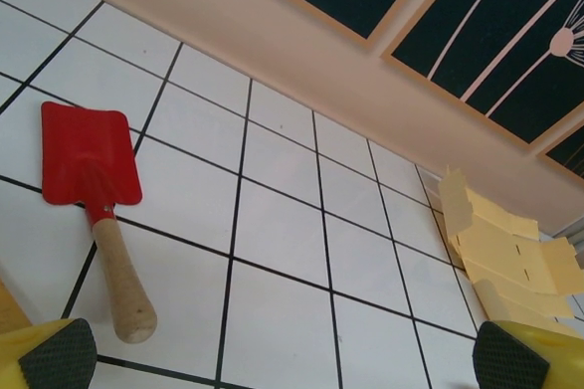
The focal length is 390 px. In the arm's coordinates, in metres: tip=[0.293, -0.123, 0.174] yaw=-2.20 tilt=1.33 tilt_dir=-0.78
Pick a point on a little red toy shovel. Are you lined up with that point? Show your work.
Little red toy shovel: at (89, 168)
Spot straight below the gripper: below the picture
Offset right in the picture ≈ -0.074 m
Offset up in the picture ≈ 0.181 m
Picture right, in the arm's axes = (cos(yaw), sin(yaw)) = (cos(-2.20), sin(-2.20)) = (-0.589, -0.808)
Picture up, in the arm's axes = (-sin(yaw), cos(yaw)) = (0.808, -0.589)
Move = offset right × picture right + offset up × picture up = -0.074 × (-0.589, -0.808) + 0.181 × (0.808, -0.589) = (0.190, -0.047) m
Target = tip + move = (0.293, -0.123) + (0.190, -0.047) = (0.483, -0.170) m
Length of the move = √(0.190² + (-0.047)²) = 0.196 m
Lined up (within 0.02 m)? 0.196 ≥ 0.02, so no
